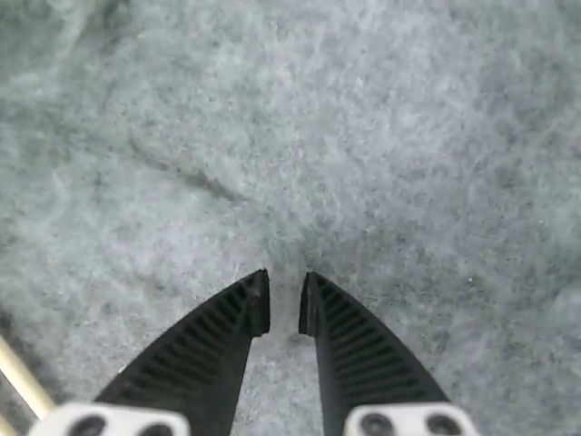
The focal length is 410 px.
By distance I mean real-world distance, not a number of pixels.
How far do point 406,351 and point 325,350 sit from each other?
1.9cm

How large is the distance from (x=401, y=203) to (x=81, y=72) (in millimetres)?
110

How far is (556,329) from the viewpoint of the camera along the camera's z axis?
0.135m

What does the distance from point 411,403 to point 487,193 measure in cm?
8.0

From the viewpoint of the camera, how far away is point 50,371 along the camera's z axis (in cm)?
13.7

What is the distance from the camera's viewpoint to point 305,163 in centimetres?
13.2

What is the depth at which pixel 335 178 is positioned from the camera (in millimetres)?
133

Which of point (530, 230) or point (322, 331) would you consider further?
point (530, 230)

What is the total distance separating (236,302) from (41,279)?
0.071 m

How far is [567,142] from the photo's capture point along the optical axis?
0.132 meters

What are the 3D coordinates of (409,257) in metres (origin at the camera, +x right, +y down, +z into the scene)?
(0.036, 0.013, 0.135)

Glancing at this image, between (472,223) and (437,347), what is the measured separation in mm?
42

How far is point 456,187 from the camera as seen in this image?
5.24 inches

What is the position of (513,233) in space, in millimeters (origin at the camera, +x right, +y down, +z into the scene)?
(70, 5, 134)

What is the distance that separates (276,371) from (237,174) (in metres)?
0.067

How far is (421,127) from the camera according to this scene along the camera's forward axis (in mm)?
132

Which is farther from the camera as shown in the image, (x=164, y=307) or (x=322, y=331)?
(x=164, y=307)

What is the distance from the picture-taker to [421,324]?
0.445 ft

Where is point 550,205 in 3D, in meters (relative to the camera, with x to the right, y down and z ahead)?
(0.081, -0.004, 0.133)

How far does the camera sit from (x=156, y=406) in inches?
3.05
